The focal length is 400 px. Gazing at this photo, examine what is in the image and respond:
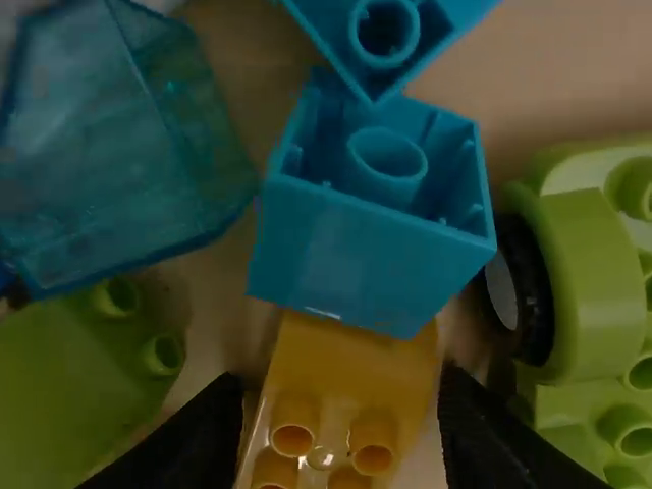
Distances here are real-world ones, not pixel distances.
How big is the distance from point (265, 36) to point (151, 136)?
3.7cm

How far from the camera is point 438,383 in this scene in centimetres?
9.8

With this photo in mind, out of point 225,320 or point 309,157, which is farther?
point 225,320

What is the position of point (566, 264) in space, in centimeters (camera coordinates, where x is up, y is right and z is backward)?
(-0.2, 3.4, -5.8)

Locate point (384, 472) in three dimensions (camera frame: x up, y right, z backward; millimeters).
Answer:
(-46, 10, -81)

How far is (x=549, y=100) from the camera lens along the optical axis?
3.07 inches

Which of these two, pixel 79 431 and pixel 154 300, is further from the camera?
pixel 154 300

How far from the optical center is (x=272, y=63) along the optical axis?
0.249ft

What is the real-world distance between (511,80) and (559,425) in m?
0.07

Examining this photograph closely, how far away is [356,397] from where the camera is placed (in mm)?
82

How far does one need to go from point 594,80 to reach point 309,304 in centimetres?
7.0

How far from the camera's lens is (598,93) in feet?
0.25

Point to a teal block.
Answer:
[362,218]

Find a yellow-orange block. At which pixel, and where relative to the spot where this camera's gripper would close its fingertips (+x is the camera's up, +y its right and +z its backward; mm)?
(341,387), offset (6, 1, 13)

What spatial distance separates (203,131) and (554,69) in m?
0.07

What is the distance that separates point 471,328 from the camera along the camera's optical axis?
0.10 meters

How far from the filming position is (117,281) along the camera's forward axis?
84 mm

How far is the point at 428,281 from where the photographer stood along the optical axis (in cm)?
6.2
